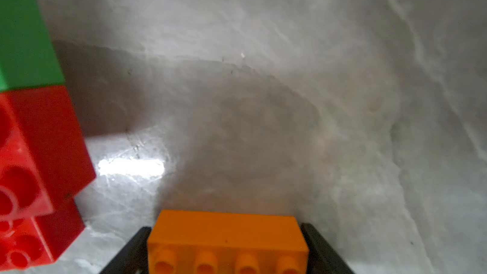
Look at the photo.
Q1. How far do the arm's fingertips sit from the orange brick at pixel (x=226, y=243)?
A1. 0.015 metres.

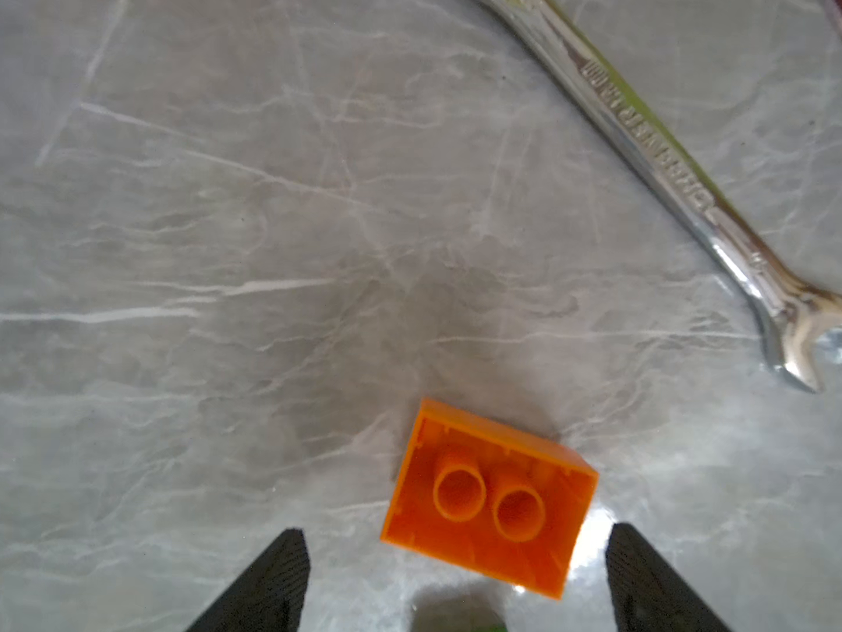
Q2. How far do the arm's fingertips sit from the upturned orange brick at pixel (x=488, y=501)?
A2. 0.017 metres.

